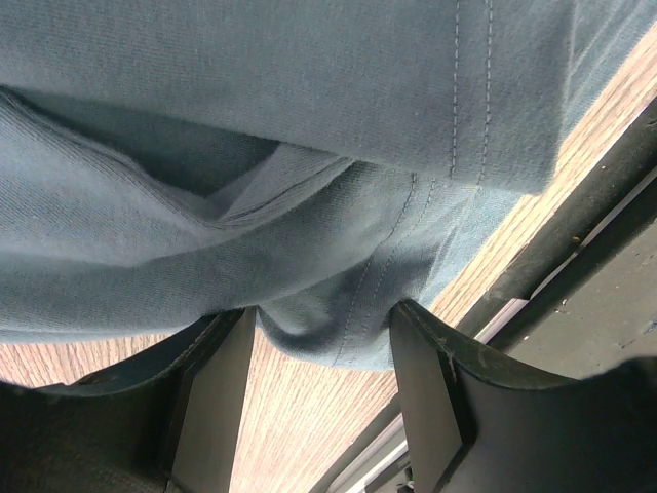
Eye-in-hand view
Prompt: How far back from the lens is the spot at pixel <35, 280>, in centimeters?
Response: 12

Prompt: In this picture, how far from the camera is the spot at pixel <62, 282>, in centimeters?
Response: 12

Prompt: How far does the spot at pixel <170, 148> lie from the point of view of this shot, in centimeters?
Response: 10

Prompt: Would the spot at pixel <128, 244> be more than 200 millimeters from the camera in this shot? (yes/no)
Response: No

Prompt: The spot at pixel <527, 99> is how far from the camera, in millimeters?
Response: 85

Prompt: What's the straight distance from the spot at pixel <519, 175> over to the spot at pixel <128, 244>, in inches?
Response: 4

